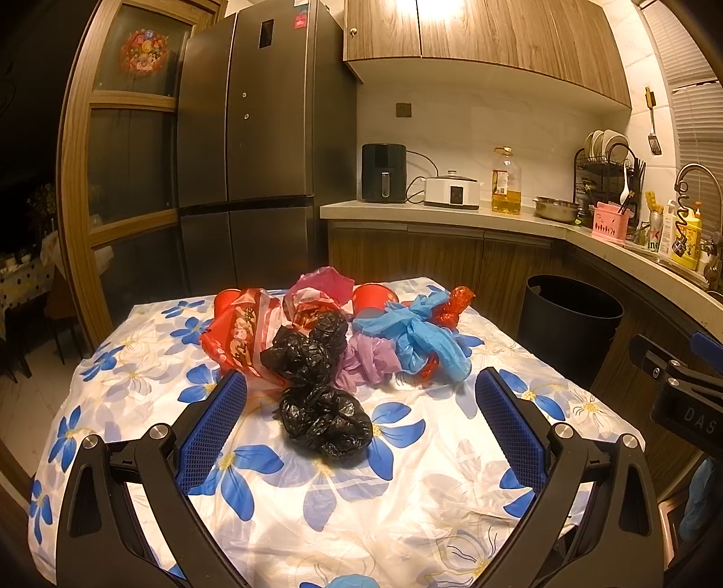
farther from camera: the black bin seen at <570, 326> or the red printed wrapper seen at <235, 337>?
The black bin.
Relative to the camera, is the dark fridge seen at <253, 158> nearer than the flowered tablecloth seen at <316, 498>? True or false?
False.
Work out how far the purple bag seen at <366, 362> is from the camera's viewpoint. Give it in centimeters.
About 32.2 centimeters.
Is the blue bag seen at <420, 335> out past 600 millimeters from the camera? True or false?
False.
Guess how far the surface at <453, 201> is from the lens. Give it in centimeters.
About 112.4 centimeters.
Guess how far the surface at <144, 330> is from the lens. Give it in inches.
About 15.8 inches.
